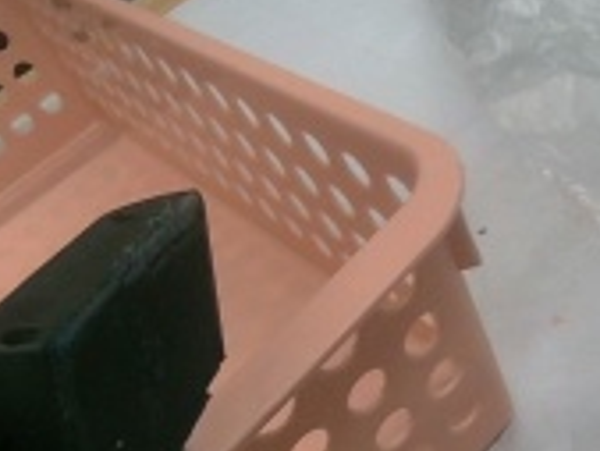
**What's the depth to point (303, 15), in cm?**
37.9 centimeters

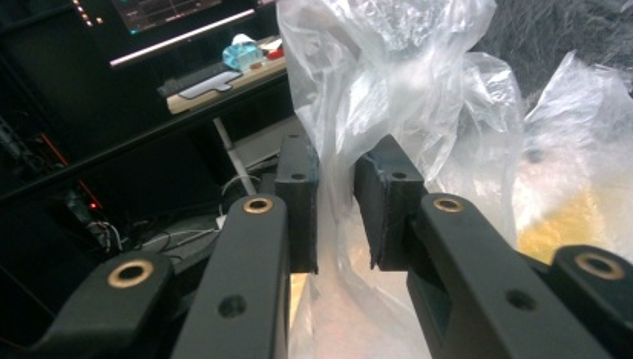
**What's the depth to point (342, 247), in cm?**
11.6 centimeters

